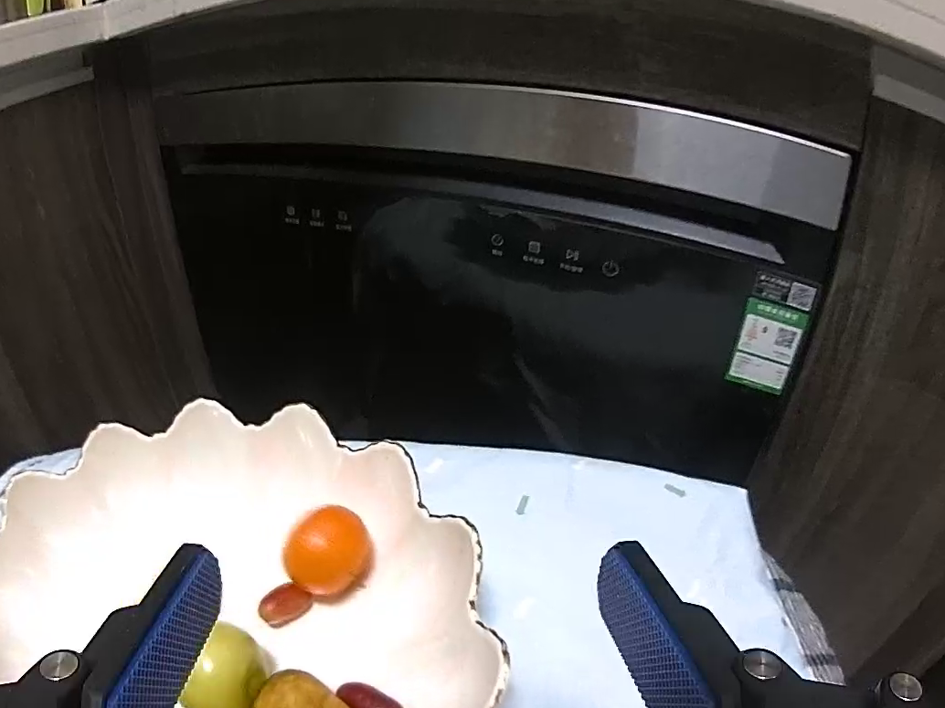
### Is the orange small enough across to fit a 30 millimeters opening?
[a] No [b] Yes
a

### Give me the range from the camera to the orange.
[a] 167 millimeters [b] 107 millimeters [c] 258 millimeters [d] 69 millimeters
c

